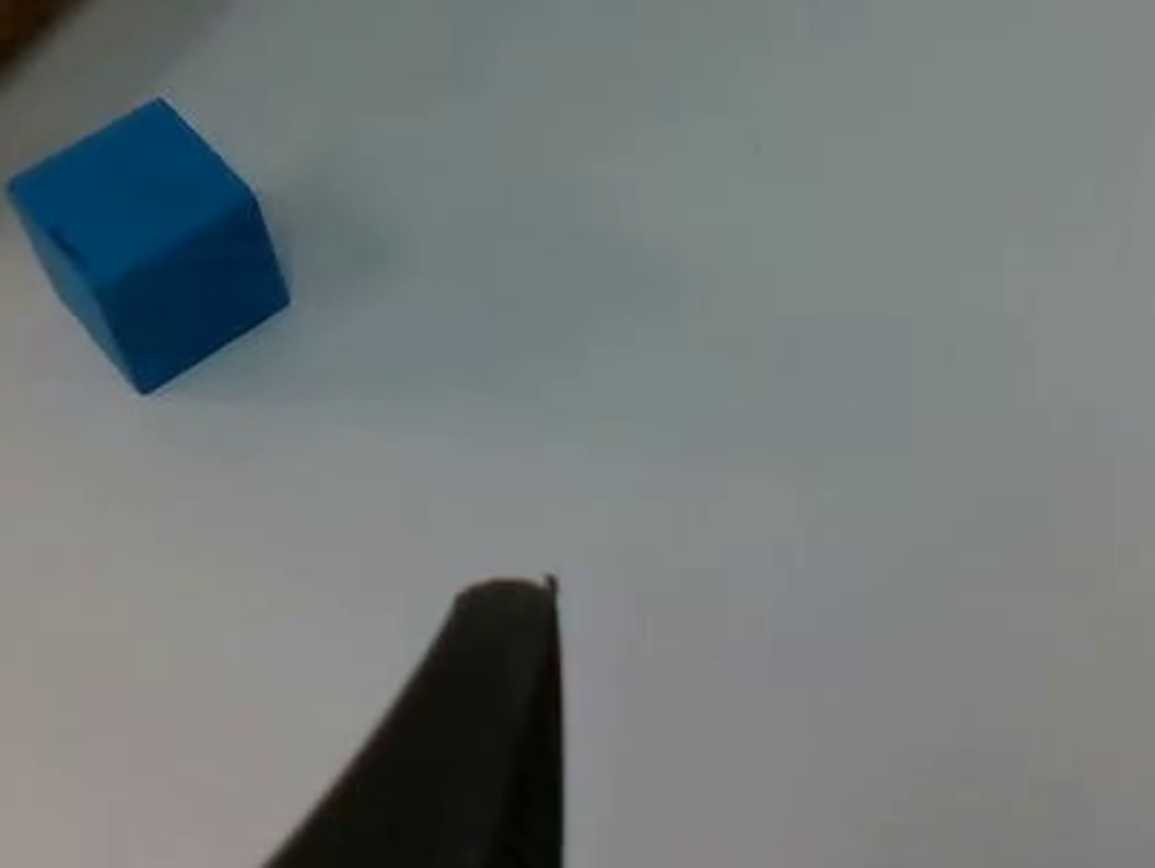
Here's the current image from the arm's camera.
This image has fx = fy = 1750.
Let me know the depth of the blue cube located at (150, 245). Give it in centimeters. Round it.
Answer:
I'd estimate 45 centimeters.
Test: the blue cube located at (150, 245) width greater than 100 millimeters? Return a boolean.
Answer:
false
